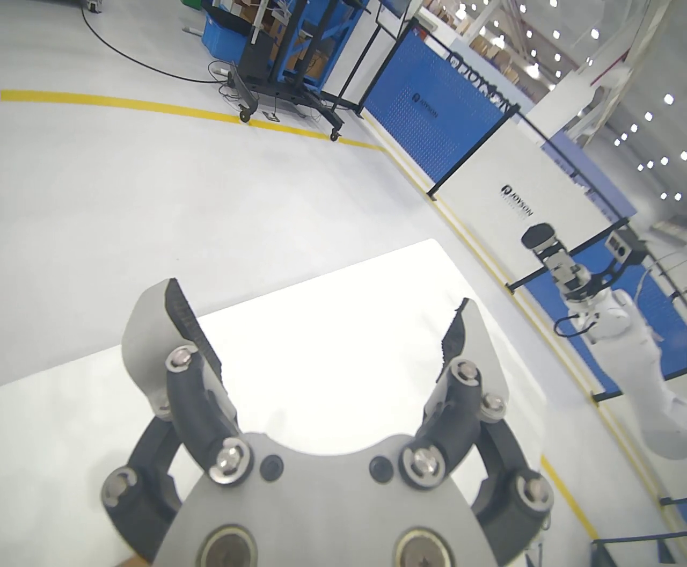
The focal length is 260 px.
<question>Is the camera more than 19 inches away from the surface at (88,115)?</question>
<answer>Yes.</answer>
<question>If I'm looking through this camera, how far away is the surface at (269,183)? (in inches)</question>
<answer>Maybe 61.5 inches.</answer>
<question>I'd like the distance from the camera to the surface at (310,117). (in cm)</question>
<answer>I'd say 248.2 centimeters.</answer>
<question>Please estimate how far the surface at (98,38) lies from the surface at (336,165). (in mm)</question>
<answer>Somewhere around 1842 millimeters.</answer>
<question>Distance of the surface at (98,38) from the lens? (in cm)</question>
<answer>Around 145.6 centimeters.</answer>
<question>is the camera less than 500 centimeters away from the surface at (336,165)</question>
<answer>Yes.</answer>
